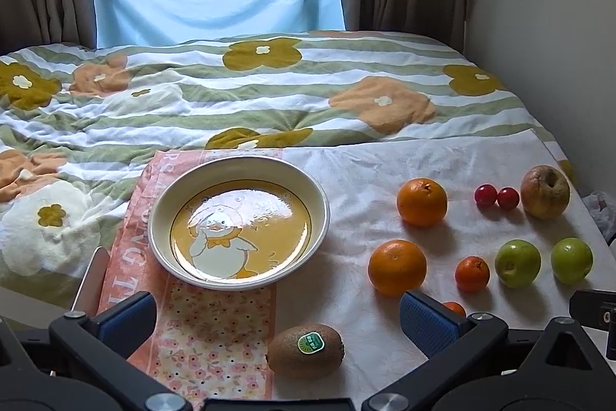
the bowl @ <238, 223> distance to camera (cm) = 43.2
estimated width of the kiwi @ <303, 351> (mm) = 64
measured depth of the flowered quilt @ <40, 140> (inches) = 36.8
